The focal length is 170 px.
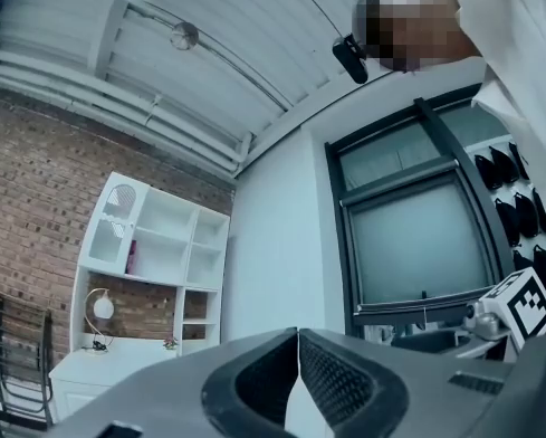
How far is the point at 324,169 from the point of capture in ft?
4.456

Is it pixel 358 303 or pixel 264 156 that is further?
pixel 264 156

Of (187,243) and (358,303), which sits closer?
(358,303)

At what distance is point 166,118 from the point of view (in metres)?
1.322

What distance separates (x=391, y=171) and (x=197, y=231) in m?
1.801

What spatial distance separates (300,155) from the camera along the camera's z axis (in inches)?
55.21

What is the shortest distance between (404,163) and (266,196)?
1227 mm

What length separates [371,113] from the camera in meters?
1.253

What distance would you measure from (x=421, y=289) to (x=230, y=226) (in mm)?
1859

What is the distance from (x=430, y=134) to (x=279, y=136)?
4.563 ft

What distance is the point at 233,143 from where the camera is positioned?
204.9cm

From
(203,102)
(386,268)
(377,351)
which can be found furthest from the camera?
(203,102)

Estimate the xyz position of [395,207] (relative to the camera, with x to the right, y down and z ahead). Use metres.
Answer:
(0.835, -0.104, 0.985)

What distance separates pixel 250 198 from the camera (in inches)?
70.86

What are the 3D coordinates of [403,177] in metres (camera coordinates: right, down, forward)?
(0.854, -0.310, 0.929)

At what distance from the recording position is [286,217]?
125.8 centimetres

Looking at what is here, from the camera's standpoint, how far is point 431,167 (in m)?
0.798
